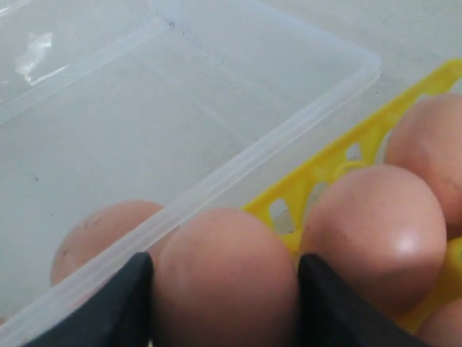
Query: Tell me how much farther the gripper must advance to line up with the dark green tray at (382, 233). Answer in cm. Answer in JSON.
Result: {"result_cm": null}
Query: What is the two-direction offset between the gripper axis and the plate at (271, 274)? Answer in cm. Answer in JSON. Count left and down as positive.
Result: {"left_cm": null, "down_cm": null}
